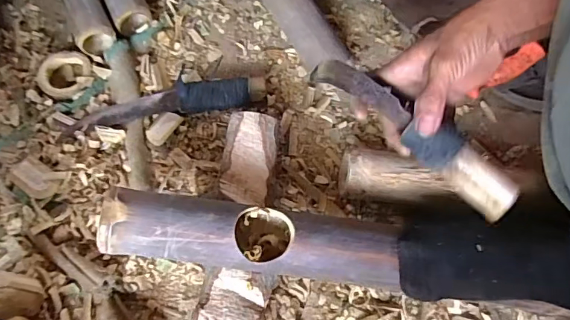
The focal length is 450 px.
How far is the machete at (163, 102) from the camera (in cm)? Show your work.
Opposite edges: (66, 129), (266, 96)
Actual size parallel to the image plane: about 28.9 cm
Apparent size = sqrt((266 - 66)^2 + (129 - 96)^2) = 203 px
Distance = focal length * actual size / apparent size = 450 * 28.9 / 203 = 64.1 cm
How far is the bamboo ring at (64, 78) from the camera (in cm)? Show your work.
Opposite edges: (35, 76), (93, 76)
Actual size parallel to the image plane: about 8.4 cm
Apparent size = 93 - 35 = 58 px
Distance = focal length * actual size / apparent size = 450 * 8.4 / 58 = 65.2 cm
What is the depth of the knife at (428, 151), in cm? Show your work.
Opposite edges: (324, 60), (511, 208)
Actual size parallel to the image plane: about 24.1 cm
Apparent size = sqrt((511 - 324)^2 + (208 - 60)^2) = 238 px
Distance = focal length * actual size / apparent size = 450 * 24.1 / 238 = 45.6 cm
